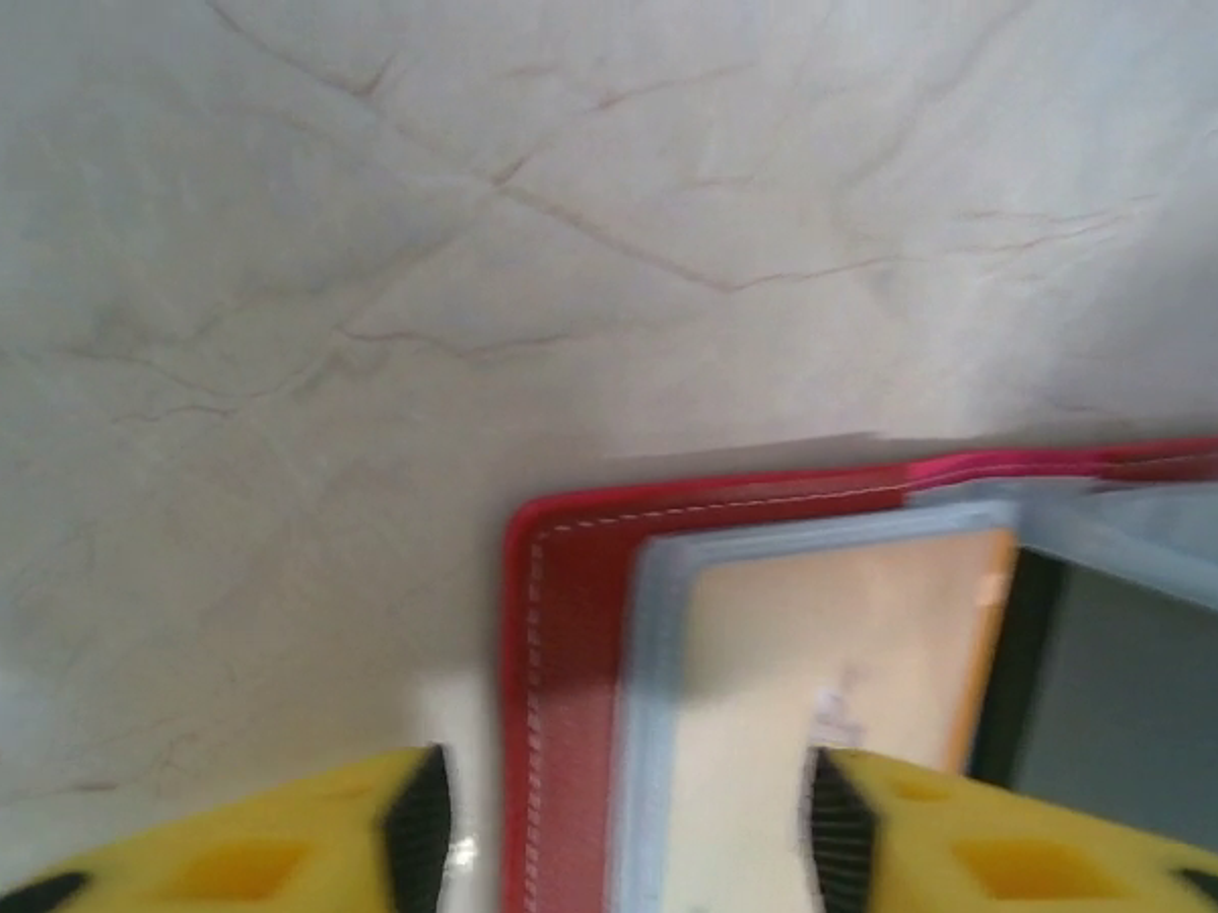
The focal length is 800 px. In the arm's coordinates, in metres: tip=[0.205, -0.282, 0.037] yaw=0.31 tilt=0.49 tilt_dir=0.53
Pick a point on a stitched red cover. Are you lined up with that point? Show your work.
Stitched red cover: pixel (569, 542)
Going straight down, the gripper lands at: (583, 730)
Error right in the picture ≈ -0.001 m
Error up in the picture ≈ 0.028 m
Picture right, in the arm's axes = (cos(yaw), sin(yaw)) = (cos(0.31), sin(0.31)) = (0.952, 0.305)
Picture up, in the arm's axes = (-sin(yaw), cos(yaw)) = (-0.305, 0.952)
Move = error right * picture right + error up * picture up = -0.001 * (0.952, 0.305) + 0.028 * (-0.305, 0.952) = (-0.009, 0.026) m
New position = tip + move = (0.205, -0.282) + (-0.009, 0.026) = (0.196, -0.256) m
Length of the move = sqrt((-0.009)^2 + 0.026^2) = 0.028 m
Lined up (within 0.02 m)? 0.028 >= 0.02, so no
